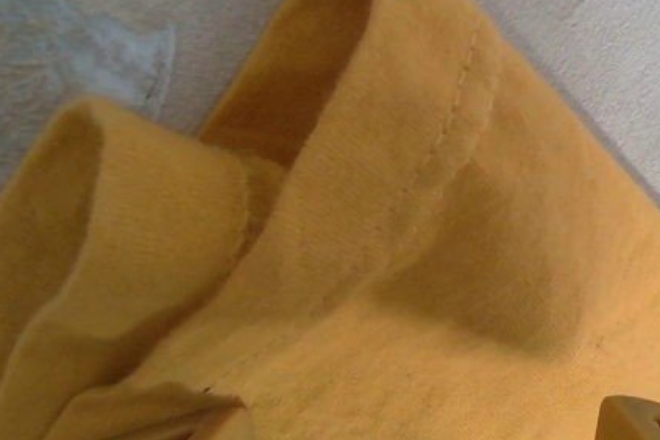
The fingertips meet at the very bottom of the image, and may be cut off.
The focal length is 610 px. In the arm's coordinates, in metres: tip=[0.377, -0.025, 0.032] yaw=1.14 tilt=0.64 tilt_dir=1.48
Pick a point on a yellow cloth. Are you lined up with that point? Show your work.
Yellow cloth: at (393, 255)
Going straight down, the gripper lands at: (369, 384)
Offset right in the picture ≈ 0.000 m
Offset up in the picture ≈ 0.025 m
Picture right, in the arm's axes = (cos(yaw), sin(yaw)) = (cos(1.14), sin(1.14)) = (0.418, 0.909)
Picture up, in the arm's axes = (-sin(yaw), cos(yaw)) = (-0.909, 0.418)
Move = offset right × picture right + offset up × picture up = 0.000 × (0.418, 0.909) + 0.025 × (-0.909, 0.418) = (-0.023, 0.010) m
Target = tip + move = (0.377, -0.025) + (-0.023, 0.010) = (0.354, -0.015) m
Length of the move = √((-0.023)² + 0.010²) = 0.025 m
Lined up (within 0.02 m)? 0.025 ≥ 0.02, so no
